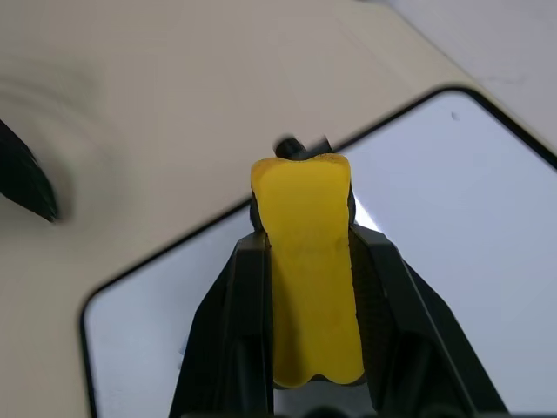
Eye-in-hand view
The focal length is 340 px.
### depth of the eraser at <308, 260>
It's 92 mm away.

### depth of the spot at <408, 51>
It's 179 mm away.

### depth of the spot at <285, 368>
It's 90 mm away.

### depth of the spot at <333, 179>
It's 97 mm away.

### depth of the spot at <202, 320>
It's 68 mm away.

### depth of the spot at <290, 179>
It's 97 mm away.

